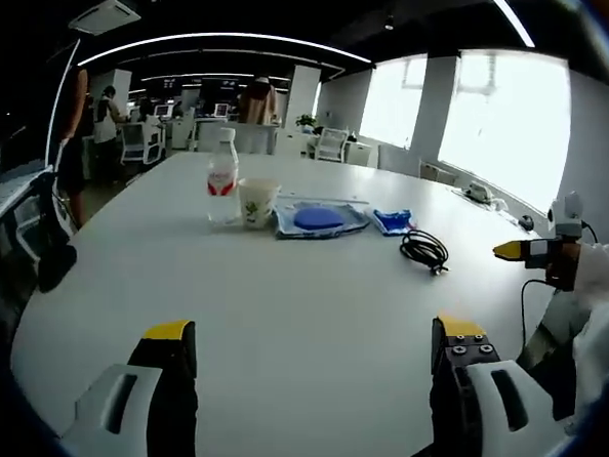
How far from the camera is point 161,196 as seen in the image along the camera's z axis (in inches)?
18.03

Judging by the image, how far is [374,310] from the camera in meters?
0.256

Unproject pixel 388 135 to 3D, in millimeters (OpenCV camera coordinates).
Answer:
(1509, -1695, 3487)

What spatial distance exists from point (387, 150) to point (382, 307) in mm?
1531

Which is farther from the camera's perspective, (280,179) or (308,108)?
(308,108)

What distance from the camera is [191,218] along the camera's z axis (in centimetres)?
38.9

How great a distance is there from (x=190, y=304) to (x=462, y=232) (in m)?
0.747

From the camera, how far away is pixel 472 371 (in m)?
0.050

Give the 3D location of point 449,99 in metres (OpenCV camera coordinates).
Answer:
(1.964, -1.770, 2.077)

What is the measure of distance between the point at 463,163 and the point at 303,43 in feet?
12.175

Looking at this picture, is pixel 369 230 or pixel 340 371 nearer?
pixel 340 371

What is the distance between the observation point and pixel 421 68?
2.447 meters

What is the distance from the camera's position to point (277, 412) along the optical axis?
13.2 centimetres

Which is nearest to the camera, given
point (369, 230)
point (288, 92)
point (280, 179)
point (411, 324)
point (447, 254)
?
point (411, 324)

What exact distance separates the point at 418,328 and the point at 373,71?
5.209 metres

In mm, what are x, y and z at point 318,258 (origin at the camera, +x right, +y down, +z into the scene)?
(22, 48, 343)

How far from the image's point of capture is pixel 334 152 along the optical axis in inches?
132.74

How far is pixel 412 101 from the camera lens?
2805mm

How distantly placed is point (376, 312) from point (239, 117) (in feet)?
9.329

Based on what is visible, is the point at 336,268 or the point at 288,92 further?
the point at 288,92

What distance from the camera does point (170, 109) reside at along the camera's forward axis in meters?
2.603

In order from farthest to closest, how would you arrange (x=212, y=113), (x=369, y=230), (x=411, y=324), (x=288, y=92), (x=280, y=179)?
1. (x=288, y=92)
2. (x=212, y=113)
3. (x=280, y=179)
4. (x=369, y=230)
5. (x=411, y=324)

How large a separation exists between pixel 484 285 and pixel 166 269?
576 mm
